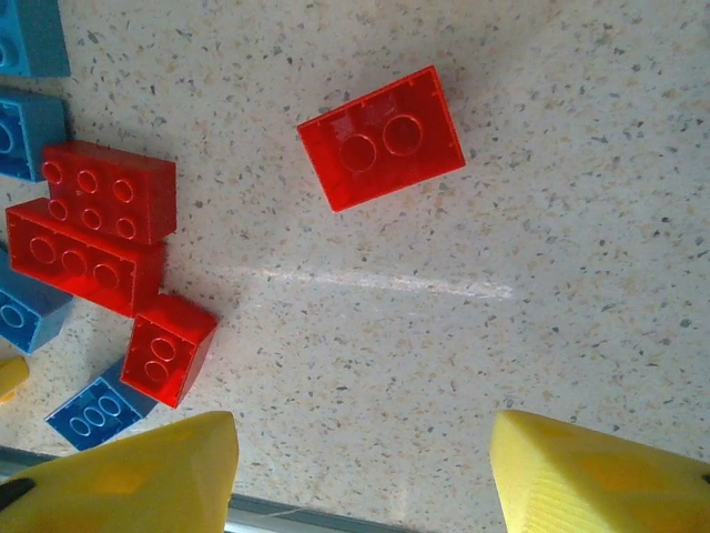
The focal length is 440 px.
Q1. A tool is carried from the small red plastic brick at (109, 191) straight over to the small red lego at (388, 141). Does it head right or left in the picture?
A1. Right.

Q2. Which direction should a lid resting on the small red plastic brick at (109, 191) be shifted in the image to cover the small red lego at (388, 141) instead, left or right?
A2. Right.

